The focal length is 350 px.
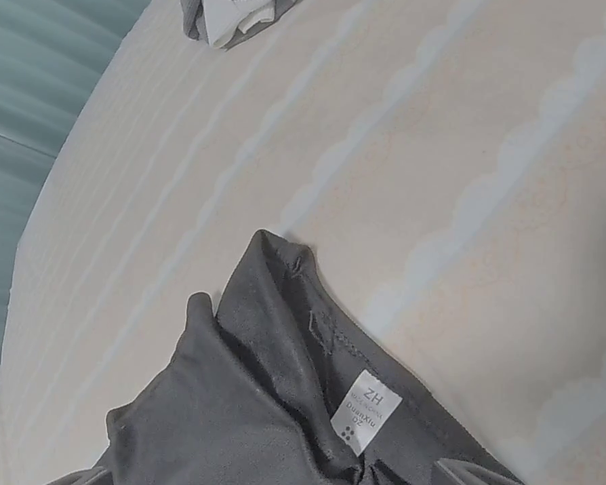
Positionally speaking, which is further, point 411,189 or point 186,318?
point 186,318

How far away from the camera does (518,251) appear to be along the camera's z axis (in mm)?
117

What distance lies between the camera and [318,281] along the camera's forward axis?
16.6cm

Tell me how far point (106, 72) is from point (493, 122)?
1.137m

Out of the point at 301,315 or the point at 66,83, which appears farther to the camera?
the point at 66,83

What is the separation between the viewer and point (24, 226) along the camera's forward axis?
4.642 feet

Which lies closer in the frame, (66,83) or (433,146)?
(433,146)

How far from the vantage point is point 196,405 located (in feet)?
0.566

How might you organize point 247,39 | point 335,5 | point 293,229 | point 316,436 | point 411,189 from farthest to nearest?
point 247,39 → point 335,5 → point 293,229 → point 411,189 → point 316,436

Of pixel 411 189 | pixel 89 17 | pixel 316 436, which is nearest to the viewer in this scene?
pixel 316 436

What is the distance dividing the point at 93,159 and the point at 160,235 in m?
0.429

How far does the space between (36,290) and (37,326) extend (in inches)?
4.95

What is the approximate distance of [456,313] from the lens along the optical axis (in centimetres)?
12.3

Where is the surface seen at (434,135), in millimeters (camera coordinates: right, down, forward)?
(59, -49, 156)

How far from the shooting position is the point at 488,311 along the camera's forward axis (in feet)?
0.383

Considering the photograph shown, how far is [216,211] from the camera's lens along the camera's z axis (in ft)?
0.798

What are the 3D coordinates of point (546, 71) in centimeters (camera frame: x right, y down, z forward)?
(10.4, -7.5, 13.0)

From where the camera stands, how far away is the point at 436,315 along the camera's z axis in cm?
12.8

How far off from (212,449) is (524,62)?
0.236 metres

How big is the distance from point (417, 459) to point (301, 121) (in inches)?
7.48

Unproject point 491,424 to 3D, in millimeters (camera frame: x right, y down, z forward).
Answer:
(65, 59, 102)

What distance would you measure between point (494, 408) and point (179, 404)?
0.163m

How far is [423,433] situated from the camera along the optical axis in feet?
0.369
